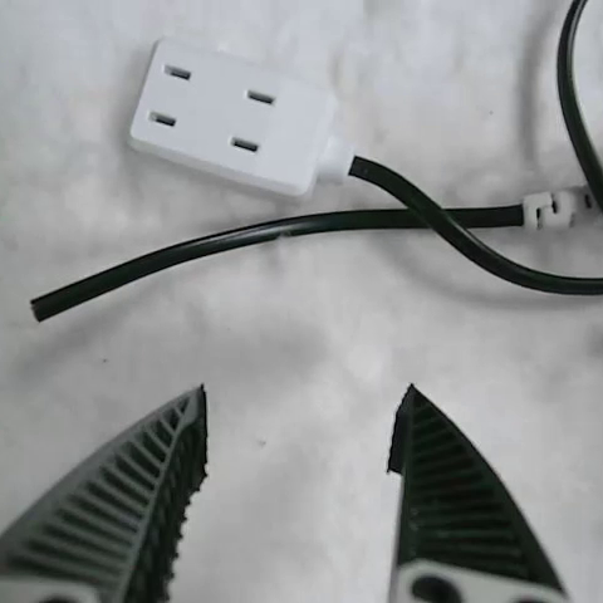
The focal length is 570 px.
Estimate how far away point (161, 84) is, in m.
0.14
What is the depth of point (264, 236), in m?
0.15
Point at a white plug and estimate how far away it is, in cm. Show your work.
Location: (230, 118)
Opposite edges: (143, 89), (352, 156)
Apparent span = √((352 - 143)² + (156 - 89)²) = 219 px
Real span ≈ 5.5 cm
Depth = focal length × real span / apparent span = 570 × 5.5 / 219 = 14.3 cm
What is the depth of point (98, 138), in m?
0.16
